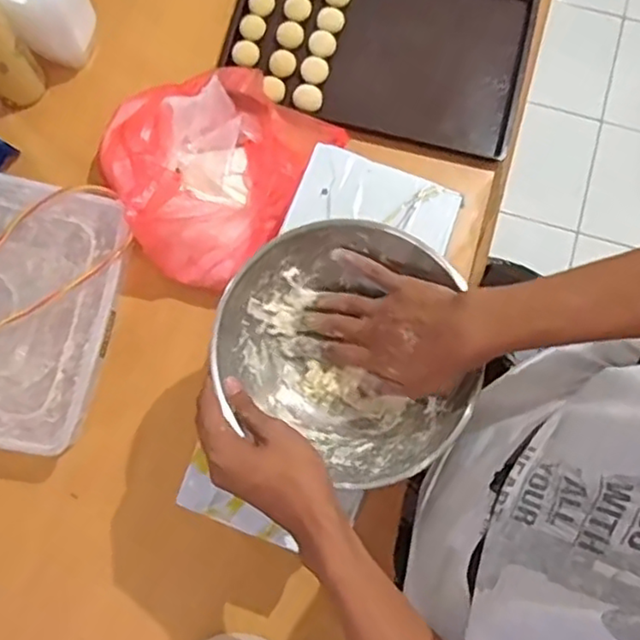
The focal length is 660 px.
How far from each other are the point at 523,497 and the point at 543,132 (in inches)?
57.72

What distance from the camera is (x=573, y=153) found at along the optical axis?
5.508 ft

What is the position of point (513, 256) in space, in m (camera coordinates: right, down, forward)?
(0.475, -0.156, 1.610)

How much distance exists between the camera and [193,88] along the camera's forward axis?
0.75 meters

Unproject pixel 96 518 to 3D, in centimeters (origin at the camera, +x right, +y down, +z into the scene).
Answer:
(-24.7, 21.8, 72.4)

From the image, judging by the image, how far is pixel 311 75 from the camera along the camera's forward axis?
82.4cm

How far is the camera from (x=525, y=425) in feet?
1.58

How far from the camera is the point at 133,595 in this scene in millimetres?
704

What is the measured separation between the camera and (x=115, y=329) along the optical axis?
74.9 cm

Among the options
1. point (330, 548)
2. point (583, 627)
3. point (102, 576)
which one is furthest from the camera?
point (102, 576)

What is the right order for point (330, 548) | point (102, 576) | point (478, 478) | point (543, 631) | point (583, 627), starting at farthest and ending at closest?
point (102, 576) > point (478, 478) > point (330, 548) > point (543, 631) > point (583, 627)

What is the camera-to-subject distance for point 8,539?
0.72 metres

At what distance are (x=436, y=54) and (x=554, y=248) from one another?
0.85 m

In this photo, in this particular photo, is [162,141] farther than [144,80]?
No

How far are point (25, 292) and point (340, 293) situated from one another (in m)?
0.35

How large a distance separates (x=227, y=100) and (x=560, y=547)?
0.60 metres

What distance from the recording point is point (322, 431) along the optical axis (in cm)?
59.0

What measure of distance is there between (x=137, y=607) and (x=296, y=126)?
55.2cm

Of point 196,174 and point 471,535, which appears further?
point 196,174

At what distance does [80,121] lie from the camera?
2.678 ft

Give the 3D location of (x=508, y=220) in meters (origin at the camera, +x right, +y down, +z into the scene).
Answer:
(0.456, -0.241, 1.587)

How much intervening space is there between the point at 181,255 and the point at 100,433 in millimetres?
220
